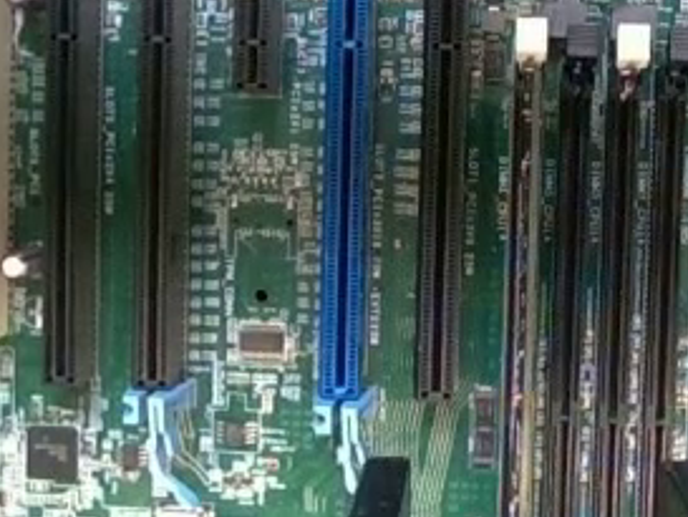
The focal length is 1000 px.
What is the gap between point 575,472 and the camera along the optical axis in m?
0.217

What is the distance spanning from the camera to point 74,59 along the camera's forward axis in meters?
0.219

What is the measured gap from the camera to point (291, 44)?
8.65 inches

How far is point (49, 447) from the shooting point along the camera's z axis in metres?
0.236

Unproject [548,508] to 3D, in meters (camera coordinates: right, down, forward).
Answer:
(0.045, 0.055, 0.219)

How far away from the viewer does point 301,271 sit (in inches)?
8.83

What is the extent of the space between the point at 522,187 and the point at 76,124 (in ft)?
0.322

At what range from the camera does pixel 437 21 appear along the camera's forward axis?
0.207 m

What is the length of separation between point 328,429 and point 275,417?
0.81 inches

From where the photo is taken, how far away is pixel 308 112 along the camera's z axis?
0.724 feet

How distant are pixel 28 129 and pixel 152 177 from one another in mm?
33

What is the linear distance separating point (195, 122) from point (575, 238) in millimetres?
88

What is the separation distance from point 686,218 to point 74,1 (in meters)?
0.140

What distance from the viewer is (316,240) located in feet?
0.731

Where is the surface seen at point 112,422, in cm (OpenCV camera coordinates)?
(-5.2, 3.7, 23.4)

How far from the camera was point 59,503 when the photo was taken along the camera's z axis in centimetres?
23.7

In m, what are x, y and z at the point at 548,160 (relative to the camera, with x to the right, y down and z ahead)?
(0.044, -0.021, 0.212)

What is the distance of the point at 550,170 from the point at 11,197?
0.395 feet
